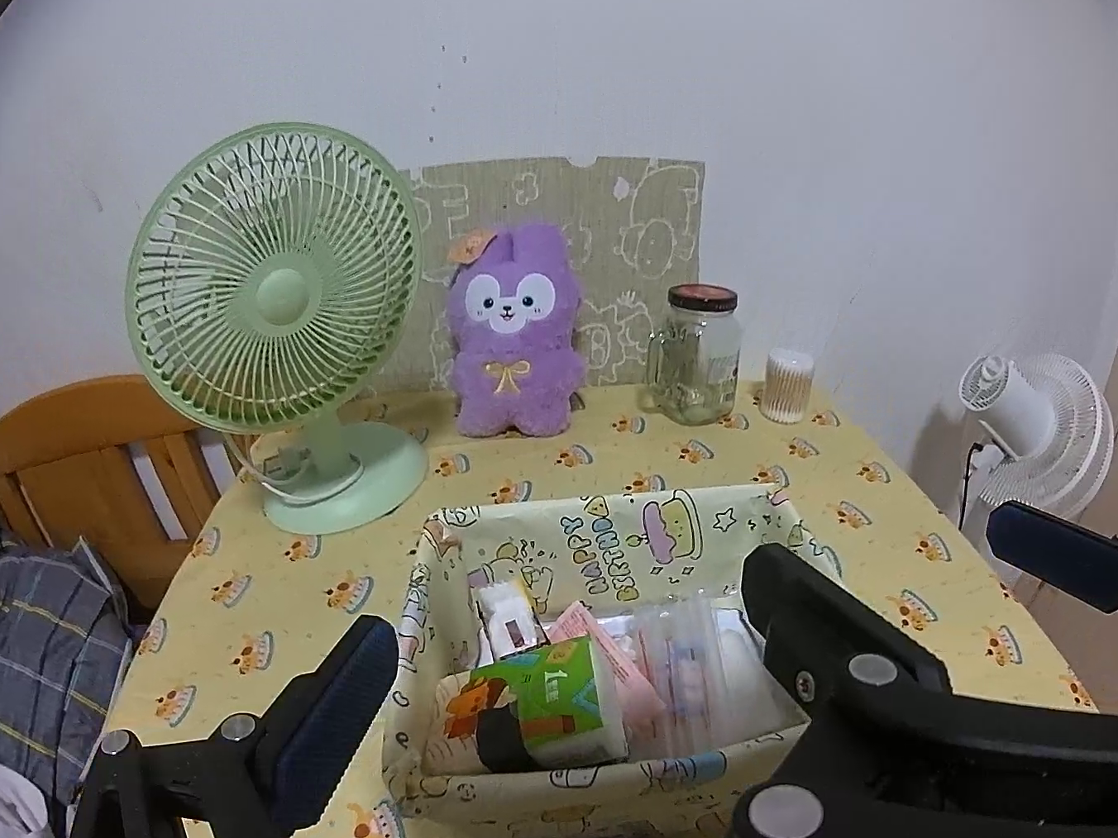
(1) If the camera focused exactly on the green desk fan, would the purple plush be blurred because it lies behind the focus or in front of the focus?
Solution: behind the focus
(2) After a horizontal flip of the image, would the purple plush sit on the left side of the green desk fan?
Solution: yes
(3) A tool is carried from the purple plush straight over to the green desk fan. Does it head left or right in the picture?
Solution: left
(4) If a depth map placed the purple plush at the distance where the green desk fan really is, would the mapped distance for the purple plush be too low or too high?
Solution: too low
